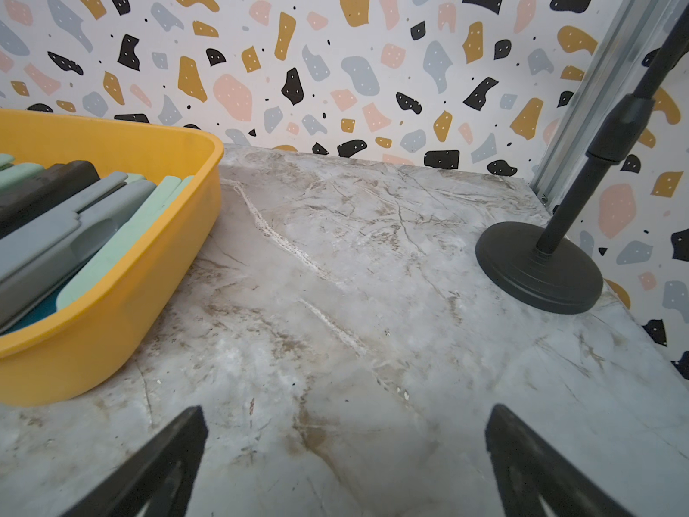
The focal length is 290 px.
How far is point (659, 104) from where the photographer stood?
32.1cm

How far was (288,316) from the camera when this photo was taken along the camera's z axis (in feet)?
0.752

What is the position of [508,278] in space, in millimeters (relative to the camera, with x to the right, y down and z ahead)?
(150, 17, 263)

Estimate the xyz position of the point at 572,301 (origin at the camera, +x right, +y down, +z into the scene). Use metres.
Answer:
(0.198, 0.035, 0.249)

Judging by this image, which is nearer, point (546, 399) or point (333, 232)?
point (546, 399)

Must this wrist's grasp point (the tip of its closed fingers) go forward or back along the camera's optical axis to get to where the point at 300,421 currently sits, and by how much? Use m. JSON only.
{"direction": "forward", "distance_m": 0.080}

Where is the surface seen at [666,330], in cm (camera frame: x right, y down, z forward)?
(33.0, 6.9, 29.2)

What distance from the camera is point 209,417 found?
0.173 metres

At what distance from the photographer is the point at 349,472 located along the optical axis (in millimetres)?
158

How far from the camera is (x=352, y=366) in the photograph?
203 millimetres

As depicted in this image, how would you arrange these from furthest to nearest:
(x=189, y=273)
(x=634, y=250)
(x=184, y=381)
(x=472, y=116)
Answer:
(x=472, y=116) → (x=634, y=250) → (x=189, y=273) → (x=184, y=381)

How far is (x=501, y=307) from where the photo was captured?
253mm

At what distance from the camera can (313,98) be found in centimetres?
42.6

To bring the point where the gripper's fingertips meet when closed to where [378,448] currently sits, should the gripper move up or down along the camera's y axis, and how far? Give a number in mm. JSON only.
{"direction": "down", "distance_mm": 52}

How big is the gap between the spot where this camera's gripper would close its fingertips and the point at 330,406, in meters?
0.095

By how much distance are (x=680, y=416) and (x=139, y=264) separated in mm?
361

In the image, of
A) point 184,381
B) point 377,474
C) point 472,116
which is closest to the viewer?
point 377,474

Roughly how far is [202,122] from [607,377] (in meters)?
0.560

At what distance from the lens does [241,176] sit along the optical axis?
37.8 centimetres

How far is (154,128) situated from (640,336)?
47.9 centimetres

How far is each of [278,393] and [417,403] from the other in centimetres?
9.0

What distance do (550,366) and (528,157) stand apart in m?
0.357

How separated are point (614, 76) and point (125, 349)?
57.0 cm

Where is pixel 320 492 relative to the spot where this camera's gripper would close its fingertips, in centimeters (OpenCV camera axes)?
(-1.4, 6.4, 5.6)

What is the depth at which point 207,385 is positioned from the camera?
186 millimetres

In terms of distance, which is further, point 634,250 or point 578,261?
point 634,250

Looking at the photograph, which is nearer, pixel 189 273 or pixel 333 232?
pixel 189 273
